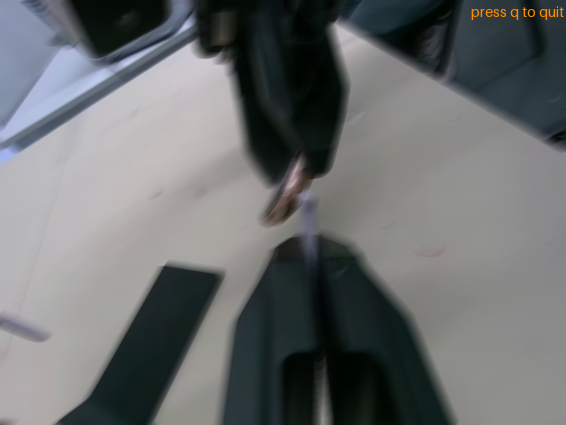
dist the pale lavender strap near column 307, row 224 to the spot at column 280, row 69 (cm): 4.9
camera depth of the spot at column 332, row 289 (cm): 7.0
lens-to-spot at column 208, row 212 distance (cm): 28.1
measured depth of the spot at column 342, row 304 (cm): 6.7
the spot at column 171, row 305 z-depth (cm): 22.7
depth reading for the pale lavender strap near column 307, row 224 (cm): 9.4
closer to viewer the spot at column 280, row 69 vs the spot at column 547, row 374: spot at column 280, row 69
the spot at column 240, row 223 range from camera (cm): 25.7
